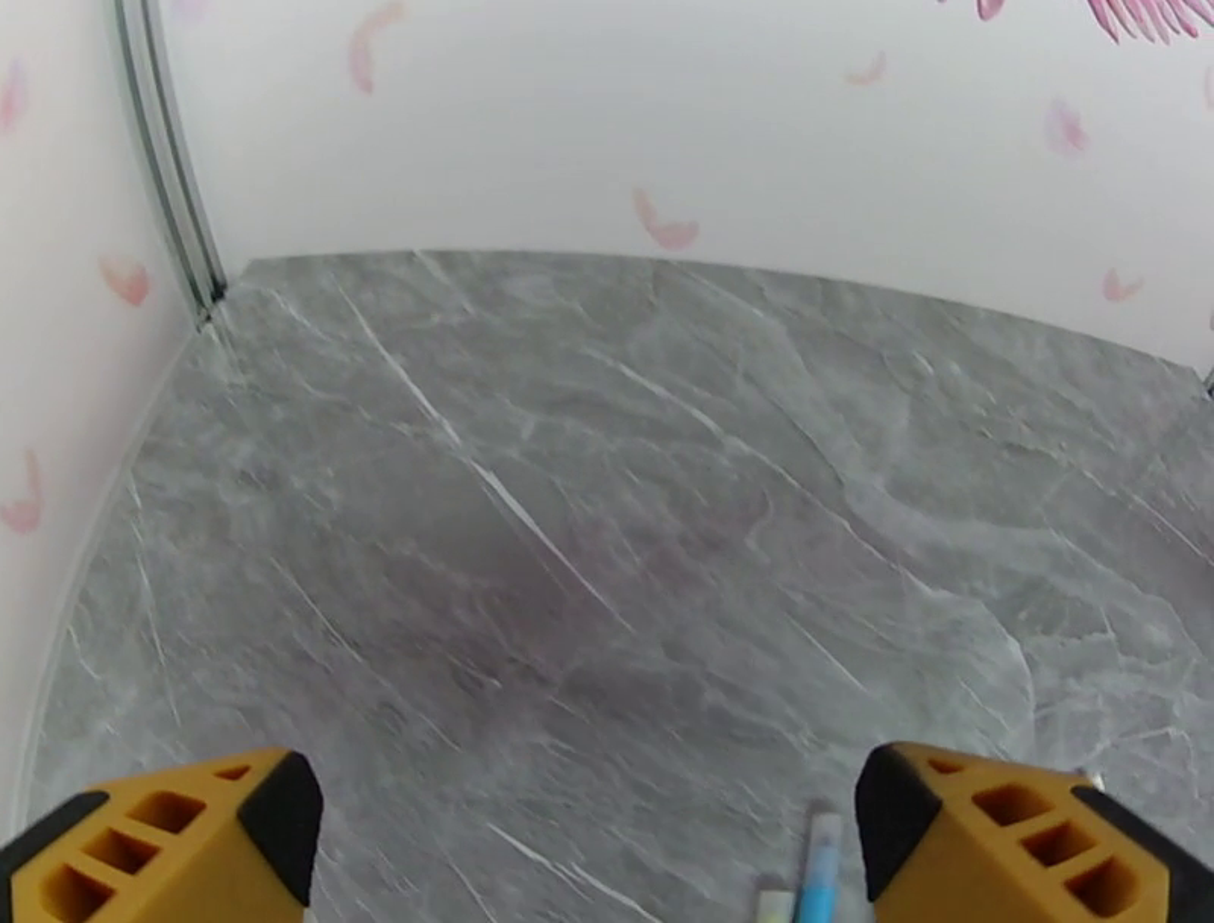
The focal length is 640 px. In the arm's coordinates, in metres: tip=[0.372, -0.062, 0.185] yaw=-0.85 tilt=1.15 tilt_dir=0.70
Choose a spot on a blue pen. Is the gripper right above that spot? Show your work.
Blue pen: pixel (818, 867)
Going straight down, the gripper lands at: (573, 859)
Offset right in the image ≈ 0.105 m
Offset up in the image ≈ -0.012 m
Image right, in the arm's axes = (cos(yaw), sin(yaw)) = (cos(-0.85), sin(-0.85)) = (0.660, -0.751)
Image up, in the arm's axes = (-sin(yaw), cos(yaw)) = (0.751, 0.660)
Move = offset right × image right + offset up × image up = 0.105 × (0.660, -0.751) + (-0.012) × (0.751, 0.660) = (0.060, -0.087) m
Target = tip + move = (0.372, -0.062) + (0.060, -0.087) = (0.432, -0.149) m
Length of the move = √(0.060² + (-0.087)²) = 0.106 m
Lined up (within 0.02 m)? 0.106 ≥ 0.02, so no
